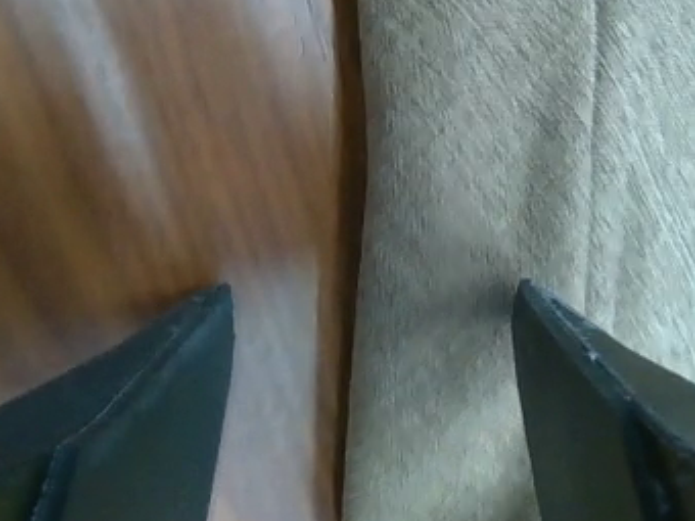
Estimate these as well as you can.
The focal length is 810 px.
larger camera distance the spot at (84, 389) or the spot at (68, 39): spot at (68, 39)
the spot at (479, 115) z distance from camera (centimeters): 15.5
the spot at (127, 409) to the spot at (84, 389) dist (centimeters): 0.8
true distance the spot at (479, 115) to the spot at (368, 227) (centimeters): 3.1
